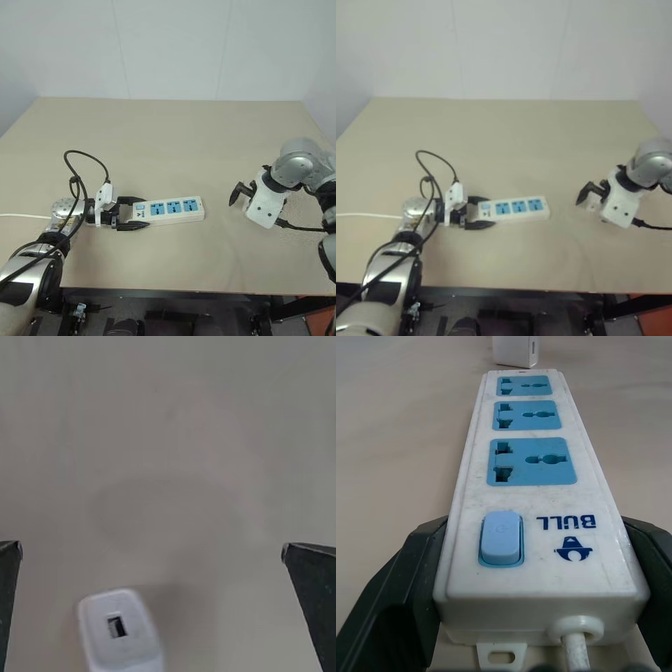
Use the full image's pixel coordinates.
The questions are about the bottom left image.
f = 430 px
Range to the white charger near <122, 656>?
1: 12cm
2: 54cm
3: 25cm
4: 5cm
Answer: 1
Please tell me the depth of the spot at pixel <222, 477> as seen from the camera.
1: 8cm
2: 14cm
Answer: 2
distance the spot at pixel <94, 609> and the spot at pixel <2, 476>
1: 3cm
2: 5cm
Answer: 2
